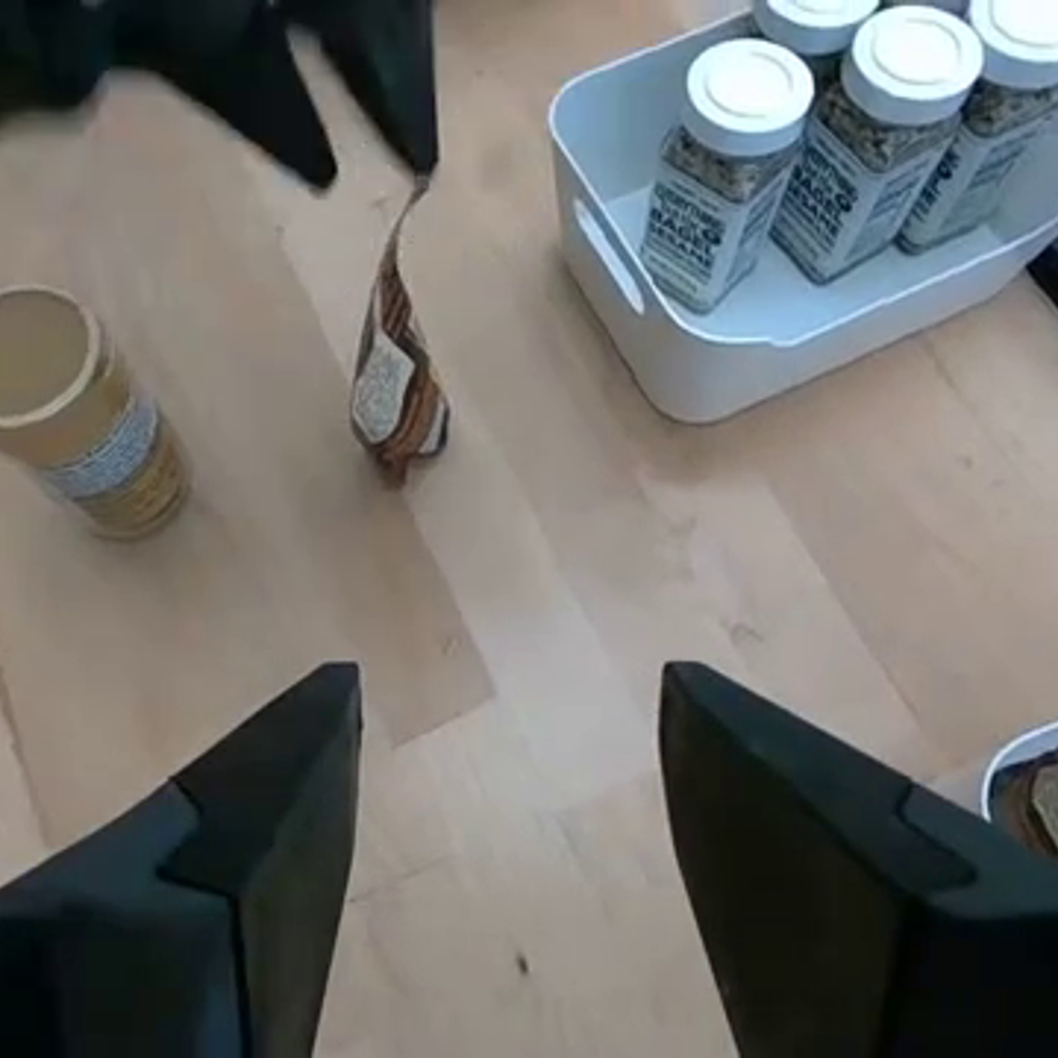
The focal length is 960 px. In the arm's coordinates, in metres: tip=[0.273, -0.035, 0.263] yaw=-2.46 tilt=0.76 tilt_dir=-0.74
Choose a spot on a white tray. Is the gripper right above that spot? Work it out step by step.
White tray: at (739, 348)
Going straight down, the gripper lands at: (547, 852)
Error right in the image: about 0.077 m
Error up in the image: about 0.167 m
Image right, in the arm's axes = (cos(yaw), sin(yaw)) = (cos(-2.46), sin(-2.46)) = (-0.777, -0.630)
Image up, in the arm's axes = (-sin(yaw), cos(yaw)) = (0.630, -0.777)
Move = error right * image right + error up * image up = 0.077 * (-0.777, -0.630) + 0.167 * (0.630, -0.777) = (0.045, -0.178) m
New position = tip + move = (0.273, -0.035) + (0.045, -0.178) = (0.318, -0.213) m
Length of the move = sqrt(0.045^2 + (-0.178)^2) = 0.184 m
Lined up (within 0.02 m)? 0.184 >= 0.02, so no
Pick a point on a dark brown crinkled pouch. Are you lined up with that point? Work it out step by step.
Dark brown crinkled pouch: at (398, 409)
Going straight down, the gripper lands at: (547, 852)
Error right in the image: about -0.048 m
Error up in the image: about 0.156 m
Image right, in the arm's axes = (cos(yaw), sin(yaw)) = (cos(-2.46), sin(-2.46)) = (-0.777, -0.630)
Image up, in the arm's axes = (-sin(yaw), cos(yaw)) = (0.630, -0.777)
Move = error right * image right + error up * image up = -0.048 * (-0.777, -0.630) + 0.156 * (0.630, -0.777) = (0.136, -0.091) m
New position = tip + move = (0.273, -0.035) + (0.136, -0.091) = (0.409, -0.126) m
Length of the move = sqrt(0.136^2 + (-0.091)^2) = 0.164 m
Lined up (within 0.02 m)? 0.164 >= 0.02, so no
